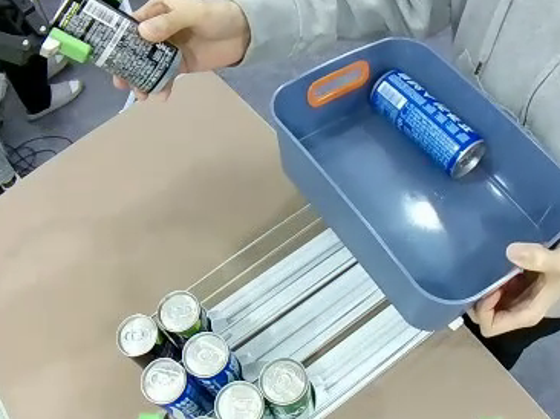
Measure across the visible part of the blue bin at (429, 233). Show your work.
Real size: about 28.7 cm
Edges: (334, 60), (509, 276)
Size in the image = sqrt((509 - 334)^2 + (276 - 60)^2) = 278 px
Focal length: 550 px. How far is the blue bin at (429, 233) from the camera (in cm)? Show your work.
Distance from the camera = focal length * real size / size in the image = 550 * 28.7 / 278 = 56.8 cm
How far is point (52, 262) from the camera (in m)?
0.812
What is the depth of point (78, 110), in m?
2.108
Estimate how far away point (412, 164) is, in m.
0.594
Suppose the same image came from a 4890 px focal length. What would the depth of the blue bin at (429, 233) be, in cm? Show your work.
Distance from the camera = focal length * real size / size in the image = 4890 * 28.7 / 278 = 504.8 cm
